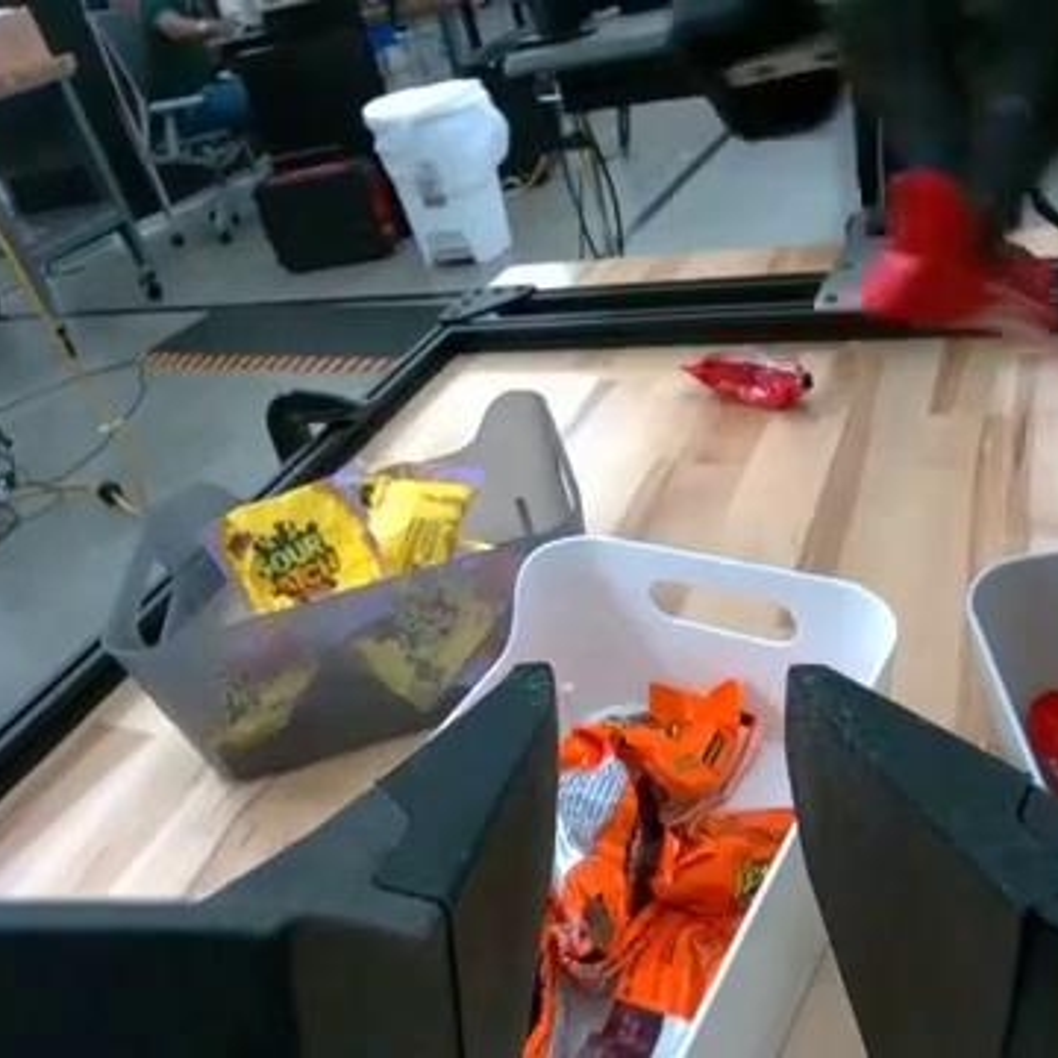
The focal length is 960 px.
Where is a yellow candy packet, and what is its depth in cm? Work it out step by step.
Pixel: (295, 545)
Edge pixels: (228, 568), (366, 525)
Apparent size = √((366 − 228)² + (568 − 525)²) = 145 px
Physical size ≈ 6.4 cm
Depth = focal length × physical size / apparent size = 960 × 6.4 / 145 = 42.4 cm
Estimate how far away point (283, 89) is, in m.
3.925
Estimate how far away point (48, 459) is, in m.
3.066
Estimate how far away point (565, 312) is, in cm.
74.1
